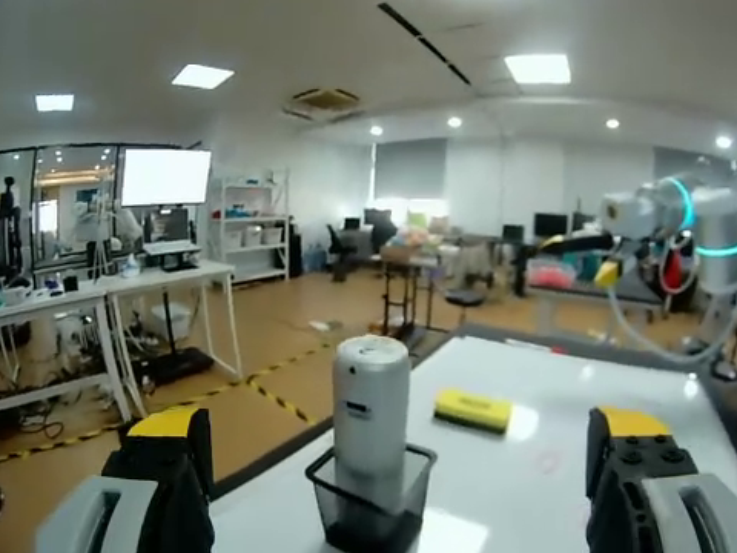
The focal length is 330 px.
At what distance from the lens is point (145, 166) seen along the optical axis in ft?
5.20

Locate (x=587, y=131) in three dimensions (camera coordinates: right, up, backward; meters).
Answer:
(3.132, 2.143, -3.610)

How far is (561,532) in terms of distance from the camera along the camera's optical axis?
199 millimetres

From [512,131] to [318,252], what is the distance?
3.85m

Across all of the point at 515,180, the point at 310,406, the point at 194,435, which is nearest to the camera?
the point at 194,435

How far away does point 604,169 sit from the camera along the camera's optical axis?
369.1cm

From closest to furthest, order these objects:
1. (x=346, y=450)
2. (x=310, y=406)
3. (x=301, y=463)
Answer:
1. (x=346, y=450)
2. (x=301, y=463)
3. (x=310, y=406)

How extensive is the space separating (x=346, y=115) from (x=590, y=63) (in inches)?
139.86

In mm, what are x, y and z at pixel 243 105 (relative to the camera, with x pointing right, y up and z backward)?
(-1835, 2393, -3921)

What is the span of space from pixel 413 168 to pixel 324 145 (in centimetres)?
165.0

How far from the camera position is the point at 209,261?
1987 mm

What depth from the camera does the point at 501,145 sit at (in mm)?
4460

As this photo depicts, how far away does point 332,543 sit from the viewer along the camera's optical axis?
0.22m

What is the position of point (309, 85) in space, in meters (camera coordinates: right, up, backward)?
(-0.770, 2.294, -3.411)

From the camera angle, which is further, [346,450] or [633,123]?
[633,123]

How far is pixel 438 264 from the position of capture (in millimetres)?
2162

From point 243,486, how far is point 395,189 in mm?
5546

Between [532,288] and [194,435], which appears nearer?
[194,435]

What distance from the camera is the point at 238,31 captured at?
2.04 m

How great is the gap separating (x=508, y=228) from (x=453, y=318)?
6.770ft

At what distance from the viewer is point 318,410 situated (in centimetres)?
170.5

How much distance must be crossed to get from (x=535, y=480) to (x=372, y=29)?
299.6 centimetres

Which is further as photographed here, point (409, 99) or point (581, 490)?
point (409, 99)
